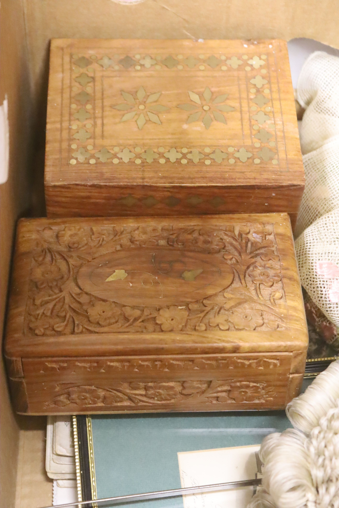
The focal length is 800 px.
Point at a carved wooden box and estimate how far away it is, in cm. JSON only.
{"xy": [155, 315], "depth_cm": 52.6}
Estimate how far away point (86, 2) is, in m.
0.614
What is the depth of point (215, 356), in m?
0.521
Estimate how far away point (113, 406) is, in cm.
54.8
